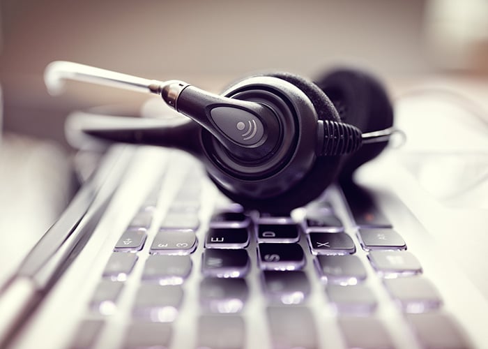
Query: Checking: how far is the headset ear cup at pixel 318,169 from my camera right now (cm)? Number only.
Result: 28.0
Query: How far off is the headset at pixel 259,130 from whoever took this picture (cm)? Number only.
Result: 26.8
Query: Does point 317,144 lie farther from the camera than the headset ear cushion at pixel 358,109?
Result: no
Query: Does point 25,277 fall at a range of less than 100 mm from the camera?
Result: no
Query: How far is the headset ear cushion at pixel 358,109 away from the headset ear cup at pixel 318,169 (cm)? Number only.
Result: 5.4
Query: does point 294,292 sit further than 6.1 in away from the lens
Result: yes
